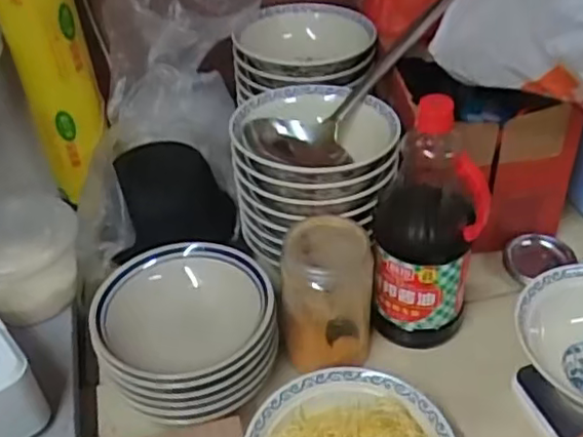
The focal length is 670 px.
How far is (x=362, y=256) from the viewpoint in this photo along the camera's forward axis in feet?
2.21

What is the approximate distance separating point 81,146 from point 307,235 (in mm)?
433

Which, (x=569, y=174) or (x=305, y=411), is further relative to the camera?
(x=569, y=174)

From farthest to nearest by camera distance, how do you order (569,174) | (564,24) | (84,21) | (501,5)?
1. (84,21)
2. (569,174)
3. (501,5)
4. (564,24)

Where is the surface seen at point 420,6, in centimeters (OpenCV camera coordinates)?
(20.0, -32.8, 103.3)

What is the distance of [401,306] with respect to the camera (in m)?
0.72

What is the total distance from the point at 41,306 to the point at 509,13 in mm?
583

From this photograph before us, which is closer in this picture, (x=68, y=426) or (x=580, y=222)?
(x=68, y=426)

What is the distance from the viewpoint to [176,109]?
2.803 feet

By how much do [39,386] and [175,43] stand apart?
445 mm

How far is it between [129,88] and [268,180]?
303mm

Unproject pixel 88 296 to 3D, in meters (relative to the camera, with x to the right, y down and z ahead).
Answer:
(-0.247, 0.096, 0.817)

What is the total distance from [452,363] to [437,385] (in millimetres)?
35

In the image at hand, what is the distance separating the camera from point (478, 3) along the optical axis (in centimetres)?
68.2

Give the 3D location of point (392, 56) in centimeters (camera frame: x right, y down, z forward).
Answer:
(12.4, -19.8, 81.5)

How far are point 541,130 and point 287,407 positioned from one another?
1.414ft

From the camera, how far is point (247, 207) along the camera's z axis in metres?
0.77

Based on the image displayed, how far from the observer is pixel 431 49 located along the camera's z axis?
2.708 ft

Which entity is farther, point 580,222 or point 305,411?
point 580,222

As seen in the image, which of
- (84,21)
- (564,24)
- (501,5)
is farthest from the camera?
(84,21)

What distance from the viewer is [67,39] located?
887 mm

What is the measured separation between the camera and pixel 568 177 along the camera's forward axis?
0.83 meters

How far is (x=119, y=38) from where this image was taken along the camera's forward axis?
910mm
